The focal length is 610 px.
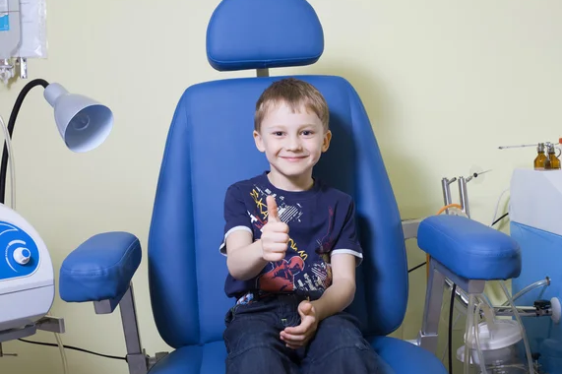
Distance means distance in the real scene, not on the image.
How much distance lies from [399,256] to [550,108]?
90 centimetres

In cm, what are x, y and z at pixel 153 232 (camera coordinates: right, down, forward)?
(-27, 10, 128)

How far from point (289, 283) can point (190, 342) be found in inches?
10.7

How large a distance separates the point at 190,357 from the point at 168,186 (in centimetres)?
36

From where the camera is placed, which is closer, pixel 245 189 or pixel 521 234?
pixel 245 189

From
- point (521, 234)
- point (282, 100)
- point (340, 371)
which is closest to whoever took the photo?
point (340, 371)

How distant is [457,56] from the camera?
184 cm

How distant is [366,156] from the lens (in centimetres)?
135

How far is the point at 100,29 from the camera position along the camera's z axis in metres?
1.78

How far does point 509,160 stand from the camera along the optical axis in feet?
6.14

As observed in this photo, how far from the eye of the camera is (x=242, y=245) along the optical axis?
45.5 inches

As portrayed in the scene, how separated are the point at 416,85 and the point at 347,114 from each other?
543mm

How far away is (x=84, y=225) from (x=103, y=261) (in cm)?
89

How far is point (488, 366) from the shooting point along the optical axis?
158cm

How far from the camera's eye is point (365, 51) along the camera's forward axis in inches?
71.4

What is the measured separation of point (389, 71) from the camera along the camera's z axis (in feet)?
5.98

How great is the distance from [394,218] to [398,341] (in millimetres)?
258

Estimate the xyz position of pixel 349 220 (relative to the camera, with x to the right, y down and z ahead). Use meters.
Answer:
(0.14, 0.07, 1.25)

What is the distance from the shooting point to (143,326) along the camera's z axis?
1853mm

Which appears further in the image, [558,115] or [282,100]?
[558,115]

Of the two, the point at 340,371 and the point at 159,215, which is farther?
the point at 159,215

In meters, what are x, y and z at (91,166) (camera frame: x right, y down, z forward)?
(-0.57, -0.06, 1.82)

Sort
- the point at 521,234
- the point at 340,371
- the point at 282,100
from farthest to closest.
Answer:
the point at 521,234 → the point at 282,100 → the point at 340,371
